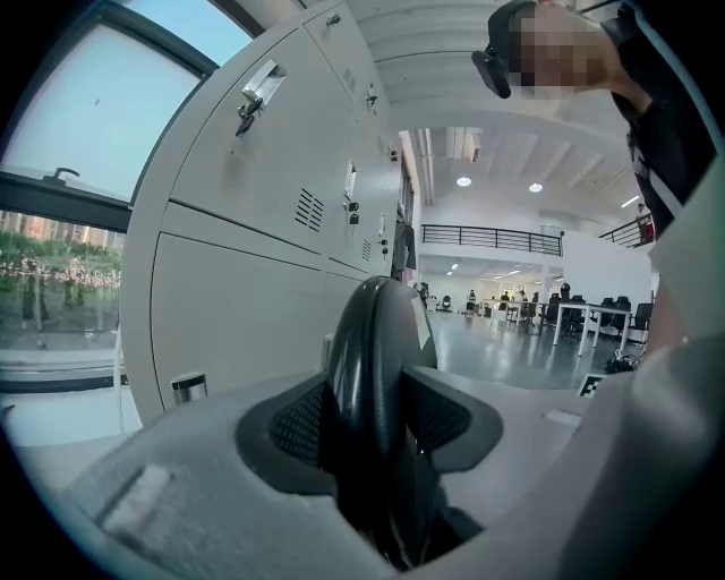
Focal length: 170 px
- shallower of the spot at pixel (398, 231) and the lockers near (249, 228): The lockers near (249, 228).
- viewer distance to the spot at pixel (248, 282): 0.191 metres.
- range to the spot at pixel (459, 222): 6.118 metres.
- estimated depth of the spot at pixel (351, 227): 0.436 metres.
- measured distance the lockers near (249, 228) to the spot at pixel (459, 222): 7.514 metres.
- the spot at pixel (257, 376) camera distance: 0.207 metres.
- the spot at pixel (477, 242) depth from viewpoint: 5.918 metres.
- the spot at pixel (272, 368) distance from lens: 0.235 metres.
